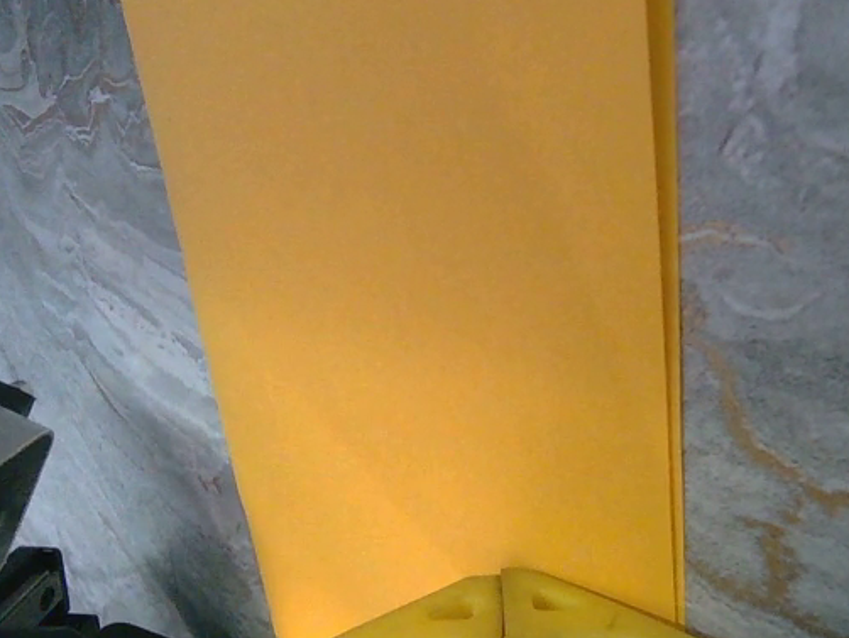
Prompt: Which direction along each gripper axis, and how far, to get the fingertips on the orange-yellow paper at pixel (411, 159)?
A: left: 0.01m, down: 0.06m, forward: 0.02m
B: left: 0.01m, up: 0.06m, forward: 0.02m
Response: B

